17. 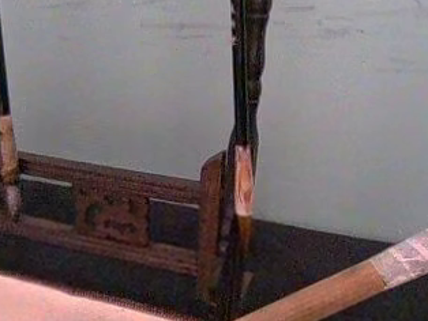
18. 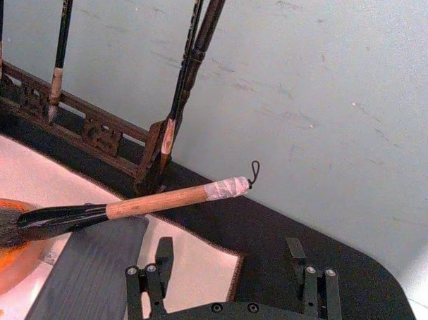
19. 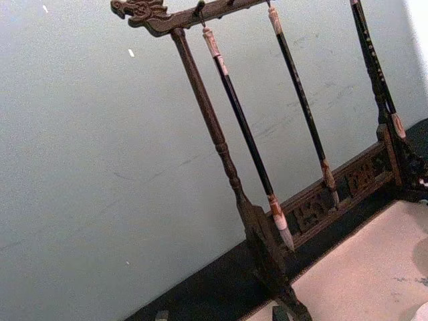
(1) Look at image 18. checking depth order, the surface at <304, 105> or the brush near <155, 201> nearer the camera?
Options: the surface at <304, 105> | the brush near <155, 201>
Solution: the brush near <155, 201>
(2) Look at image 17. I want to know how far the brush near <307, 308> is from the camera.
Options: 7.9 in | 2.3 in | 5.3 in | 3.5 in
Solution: 7.9 in
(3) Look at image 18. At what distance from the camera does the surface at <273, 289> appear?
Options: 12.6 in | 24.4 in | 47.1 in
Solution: 12.6 in
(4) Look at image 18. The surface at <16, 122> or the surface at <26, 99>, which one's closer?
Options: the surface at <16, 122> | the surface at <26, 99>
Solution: the surface at <26, 99>
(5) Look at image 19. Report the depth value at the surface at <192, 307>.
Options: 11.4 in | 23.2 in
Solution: 11.4 in
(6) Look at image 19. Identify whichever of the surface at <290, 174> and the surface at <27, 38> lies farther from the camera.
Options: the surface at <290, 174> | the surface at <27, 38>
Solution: the surface at <290, 174>
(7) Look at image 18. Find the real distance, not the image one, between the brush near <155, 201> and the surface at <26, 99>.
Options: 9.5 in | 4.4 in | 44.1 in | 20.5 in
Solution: 9.5 in
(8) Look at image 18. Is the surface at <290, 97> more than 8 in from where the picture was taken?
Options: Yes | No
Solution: Yes
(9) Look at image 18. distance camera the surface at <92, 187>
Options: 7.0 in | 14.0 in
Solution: 14.0 in
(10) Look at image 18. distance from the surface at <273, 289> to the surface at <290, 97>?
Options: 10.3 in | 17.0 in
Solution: 10.3 in
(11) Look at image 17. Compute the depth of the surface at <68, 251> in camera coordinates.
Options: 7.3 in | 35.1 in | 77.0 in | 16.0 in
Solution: 16.0 in
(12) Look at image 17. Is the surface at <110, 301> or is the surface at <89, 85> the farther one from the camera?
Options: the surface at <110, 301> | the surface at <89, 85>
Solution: the surface at <89, 85>
